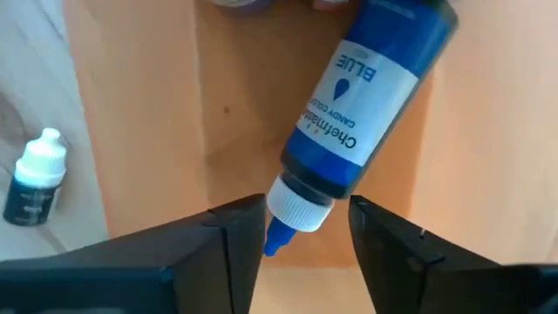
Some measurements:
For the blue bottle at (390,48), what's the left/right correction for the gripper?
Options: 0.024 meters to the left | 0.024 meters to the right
0.024 meters to the right
